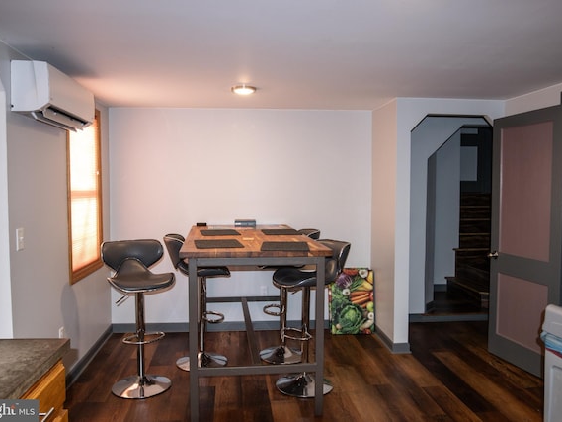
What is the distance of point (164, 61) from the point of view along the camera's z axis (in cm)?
314

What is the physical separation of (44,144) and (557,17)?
316cm

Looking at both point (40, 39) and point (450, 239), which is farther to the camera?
point (450, 239)

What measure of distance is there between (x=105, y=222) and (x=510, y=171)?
387 centimetres

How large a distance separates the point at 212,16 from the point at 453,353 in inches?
144

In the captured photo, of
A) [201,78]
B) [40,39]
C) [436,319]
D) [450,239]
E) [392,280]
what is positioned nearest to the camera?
[40,39]

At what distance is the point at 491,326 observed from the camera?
172 inches

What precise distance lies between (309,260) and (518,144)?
89.4 inches

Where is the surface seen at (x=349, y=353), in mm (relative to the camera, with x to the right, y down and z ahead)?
(634, 1322, 4407)

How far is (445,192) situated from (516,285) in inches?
105

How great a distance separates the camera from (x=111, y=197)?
4978mm

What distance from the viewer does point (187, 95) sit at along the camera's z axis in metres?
4.28

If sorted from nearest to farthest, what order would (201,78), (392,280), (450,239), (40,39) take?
1. (40,39)
2. (201,78)
3. (392,280)
4. (450,239)

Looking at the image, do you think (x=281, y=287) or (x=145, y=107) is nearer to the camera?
(x=281, y=287)

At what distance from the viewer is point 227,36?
2.60 m

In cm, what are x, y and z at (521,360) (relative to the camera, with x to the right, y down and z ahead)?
(203, 126, 398)

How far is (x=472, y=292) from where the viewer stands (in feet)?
19.7

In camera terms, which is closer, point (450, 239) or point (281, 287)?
point (281, 287)

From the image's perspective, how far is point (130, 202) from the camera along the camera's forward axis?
4995 mm

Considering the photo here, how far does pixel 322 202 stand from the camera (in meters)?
5.18

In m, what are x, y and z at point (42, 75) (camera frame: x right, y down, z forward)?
(-1.40, -0.79, 2.80)

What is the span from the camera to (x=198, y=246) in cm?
309

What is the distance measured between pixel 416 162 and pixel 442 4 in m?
3.24
